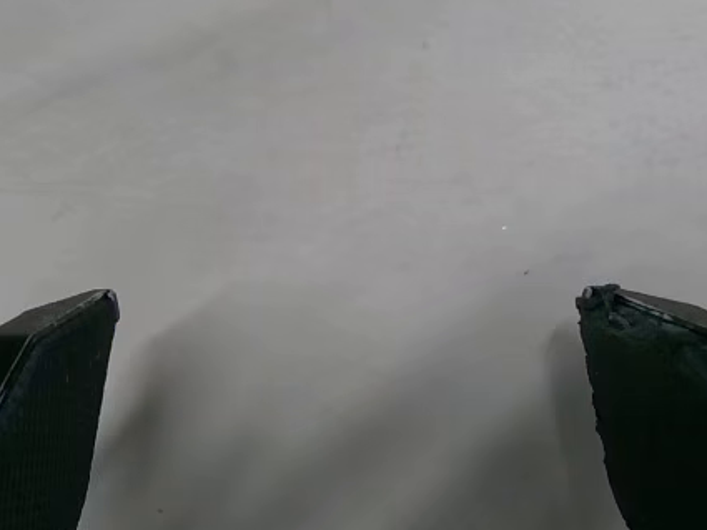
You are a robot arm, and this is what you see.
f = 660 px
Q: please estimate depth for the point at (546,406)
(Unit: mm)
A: I'd estimate 113 mm.
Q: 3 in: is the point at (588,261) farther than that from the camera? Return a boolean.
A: True
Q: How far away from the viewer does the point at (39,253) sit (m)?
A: Around 0.136 m.
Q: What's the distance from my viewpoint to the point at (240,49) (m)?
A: Roughly 0.185 m from the viewpoint.
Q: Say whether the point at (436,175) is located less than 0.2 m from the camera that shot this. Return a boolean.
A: True
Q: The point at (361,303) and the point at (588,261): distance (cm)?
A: I'd say 4.5 cm.
